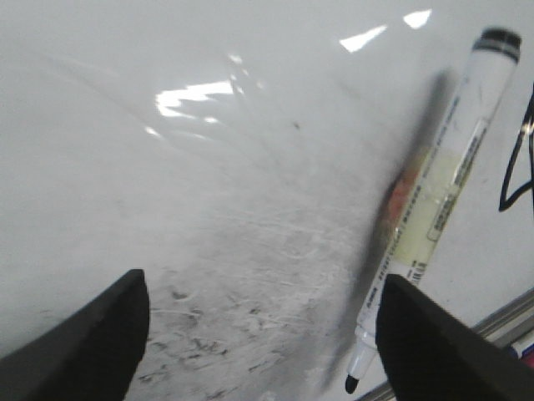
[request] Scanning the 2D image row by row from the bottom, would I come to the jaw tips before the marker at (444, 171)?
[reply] yes
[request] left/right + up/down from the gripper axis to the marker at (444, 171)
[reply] right: 6.5 centimetres, up: 2.3 centimetres
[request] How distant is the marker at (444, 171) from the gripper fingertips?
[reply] 8.2 centimetres
